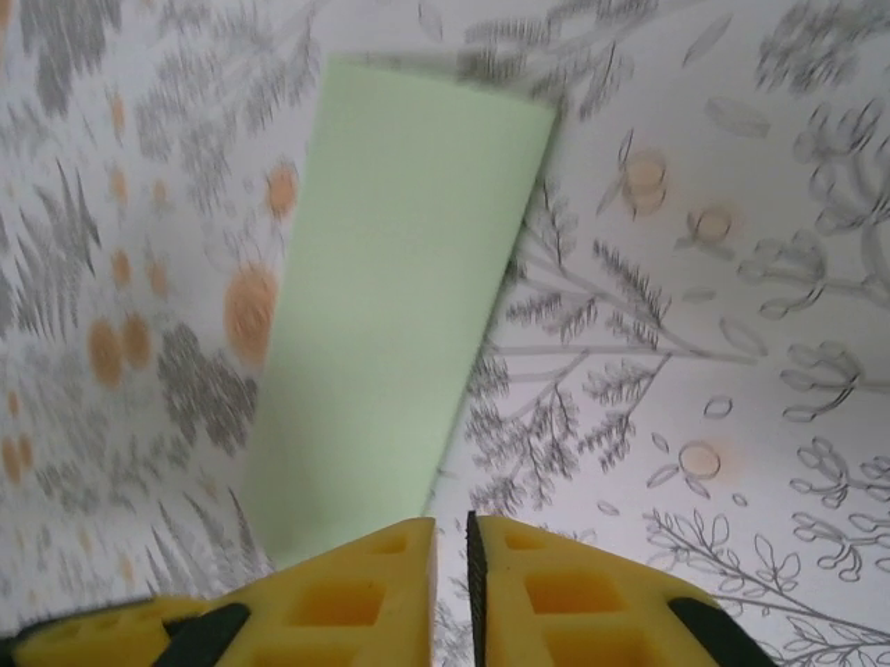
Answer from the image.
[INFO] the green paper at (422, 166) alignment move from the gripper axis: Left by 0.9 cm, up by 4.8 cm.
[INFO] the sheet at (675, 409) fingertip range: 6.7 cm.
[INFO] approach-axis distance from fingertips to the green paper at (422, 166): 10.3 cm.
